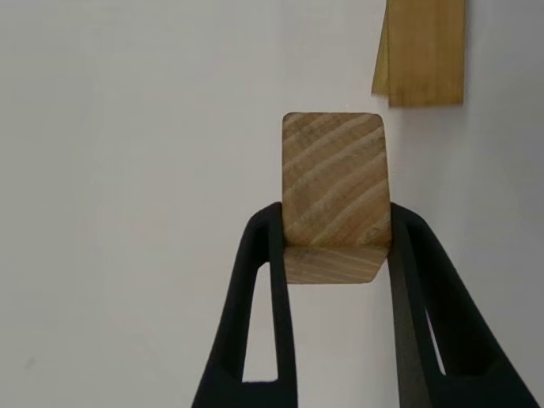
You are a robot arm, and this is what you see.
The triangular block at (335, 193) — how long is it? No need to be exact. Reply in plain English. Based on the photo, the length of the triangular block at (335, 193) is estimated at 4 cm.
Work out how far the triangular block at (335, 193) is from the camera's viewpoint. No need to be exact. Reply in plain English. The triangular block at (335, 193) lies at roughly 12 cm from the camera.
